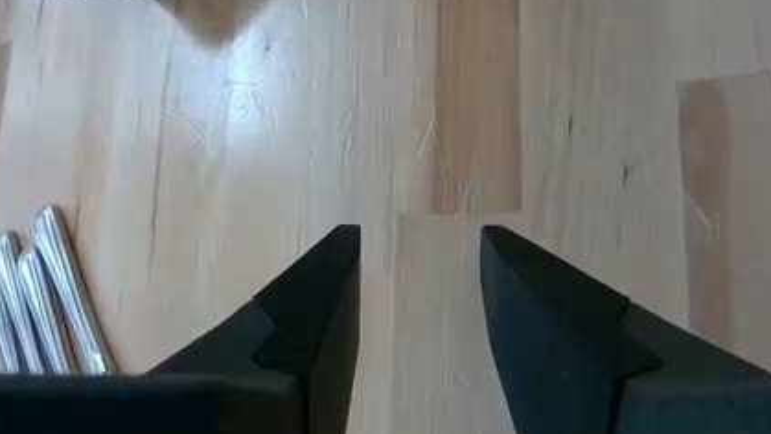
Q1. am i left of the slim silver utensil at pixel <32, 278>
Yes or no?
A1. no

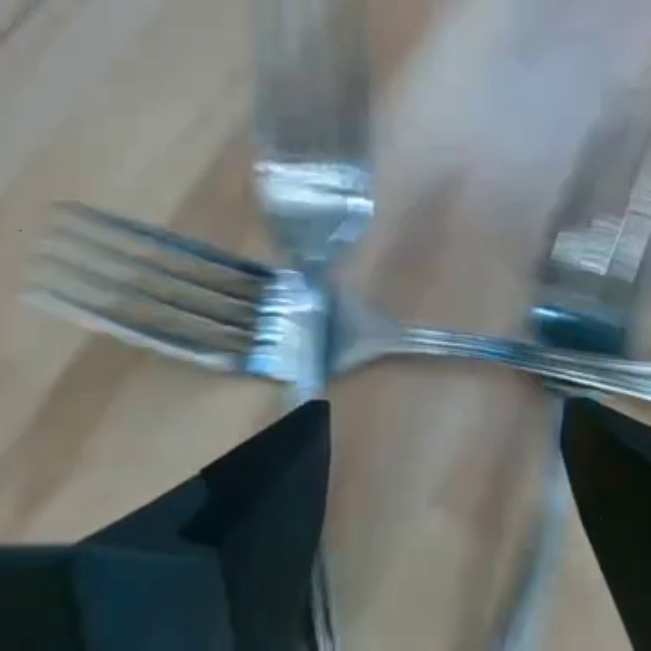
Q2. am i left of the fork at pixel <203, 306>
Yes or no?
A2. no

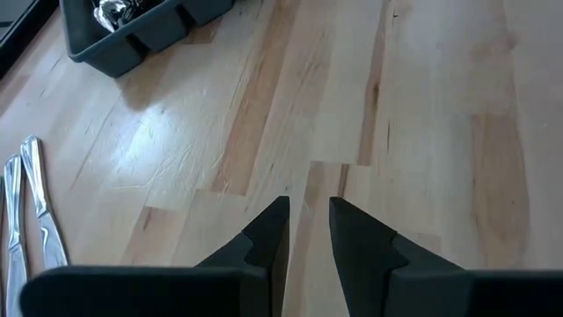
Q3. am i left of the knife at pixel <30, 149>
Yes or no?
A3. no

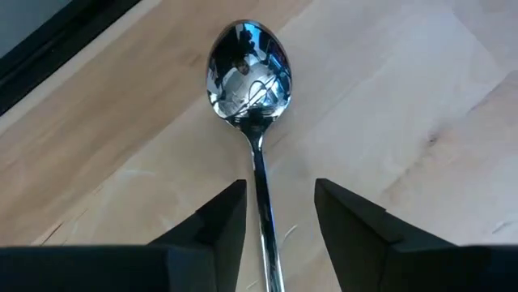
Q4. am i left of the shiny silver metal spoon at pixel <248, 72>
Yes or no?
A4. no

